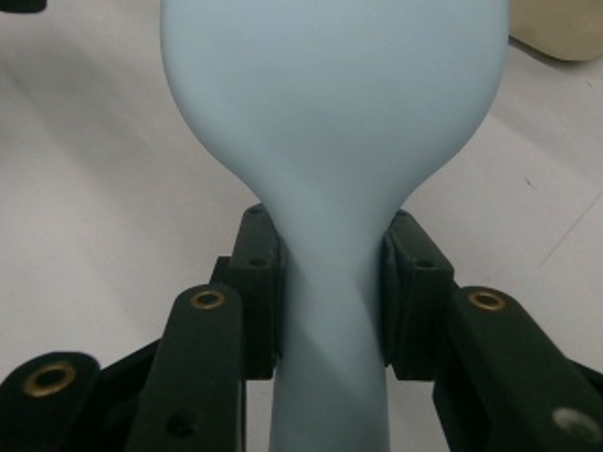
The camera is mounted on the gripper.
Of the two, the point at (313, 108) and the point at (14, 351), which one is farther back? The point at (14, 351)
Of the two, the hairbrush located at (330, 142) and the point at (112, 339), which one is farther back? The point at (112, 339)
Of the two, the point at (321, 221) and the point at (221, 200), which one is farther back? The point at (221, 200)
